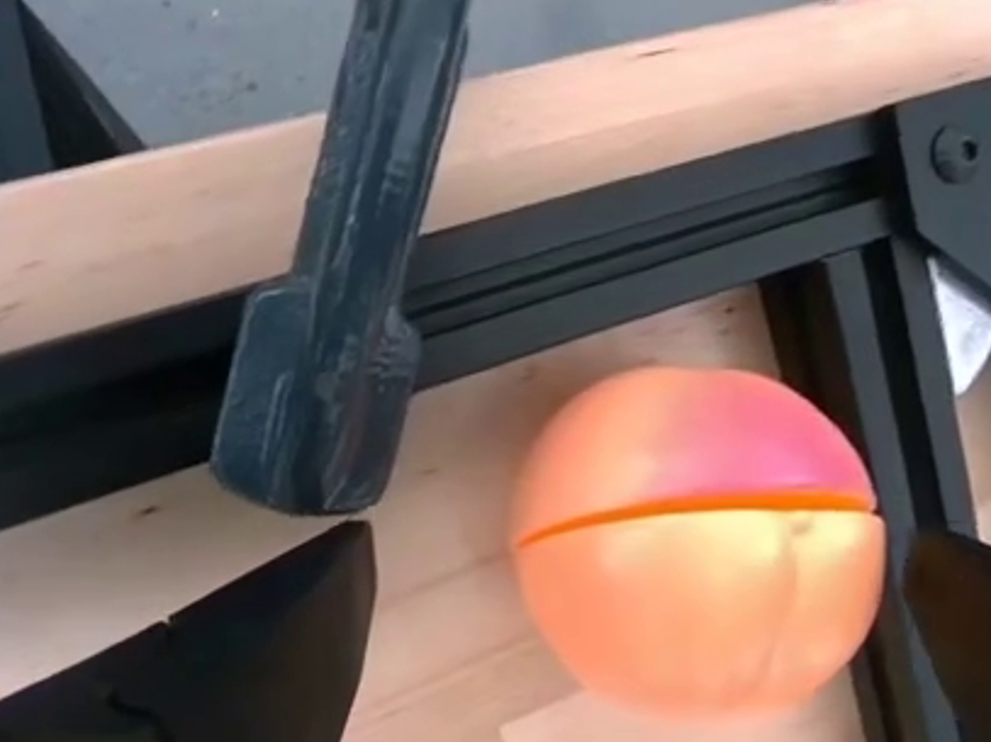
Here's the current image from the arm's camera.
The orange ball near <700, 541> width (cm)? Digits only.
5.0
